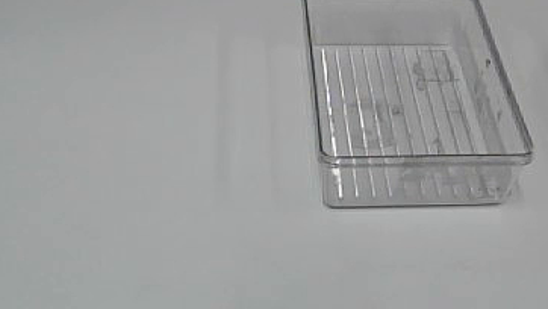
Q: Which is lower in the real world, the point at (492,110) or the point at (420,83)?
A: point at (420,83)
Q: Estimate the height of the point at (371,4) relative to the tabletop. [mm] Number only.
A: 34
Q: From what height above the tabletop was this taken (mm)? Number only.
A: 357
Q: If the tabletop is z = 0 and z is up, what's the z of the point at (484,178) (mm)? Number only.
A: 23
